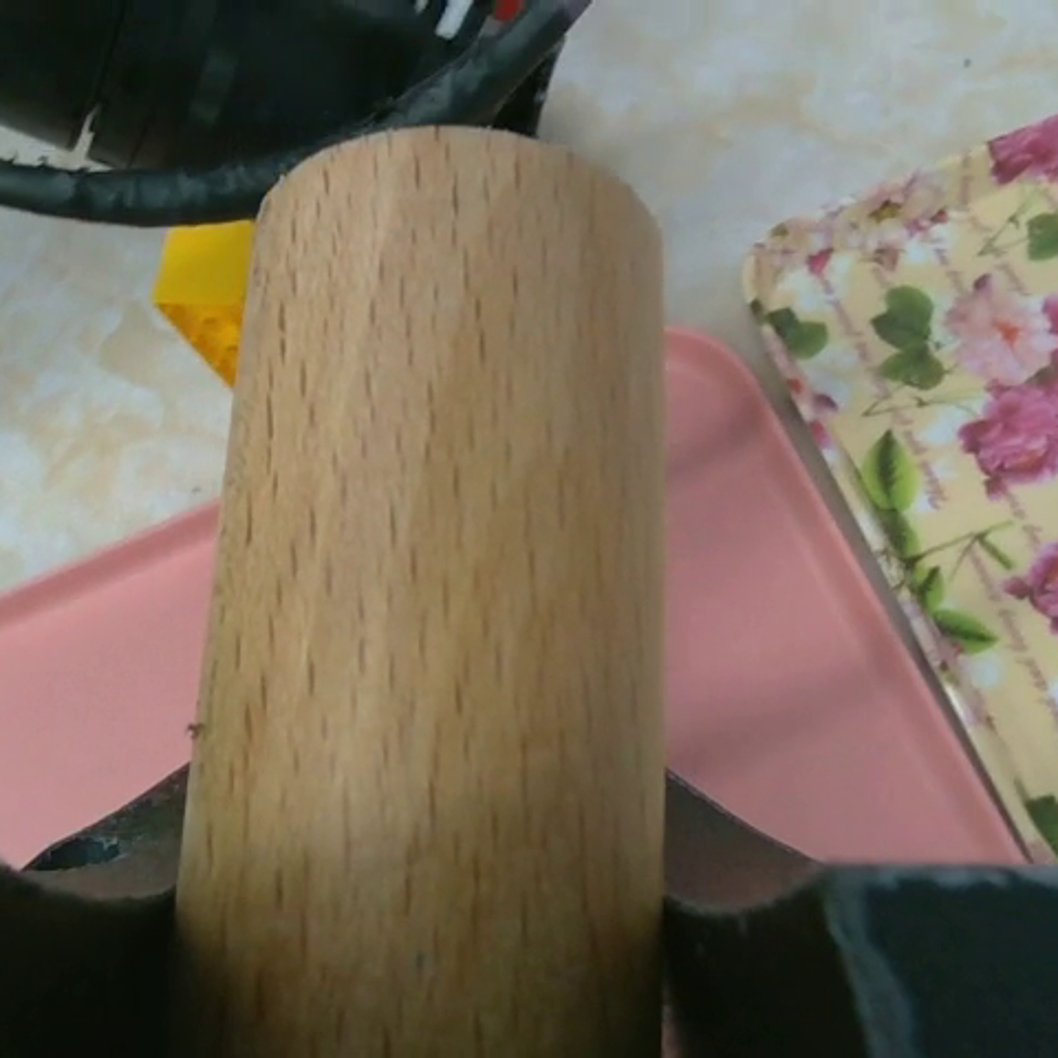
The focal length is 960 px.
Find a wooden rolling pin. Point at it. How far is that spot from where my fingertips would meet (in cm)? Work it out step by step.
Where the fingertips would meet: pixel (435, 667), depth ≈ 14.9 cm
Wooden rolling pin: pixel (417, 891), depth ≈ 5.8 cm
Forward = object depth - fingertip depth = 5.8 - 14.9 = -9.1 cm
Right of the fingertips ≈ 0.1 cm
Down from the fingertips ≈ 0.1 cm
Total distance = √(forward² + right² + down²) = √((-9.1)² + 0.1² + 0.1²) = 9.1 cm
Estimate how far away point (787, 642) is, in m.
0.274
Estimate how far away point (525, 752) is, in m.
0.062
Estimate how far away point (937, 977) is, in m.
0.031
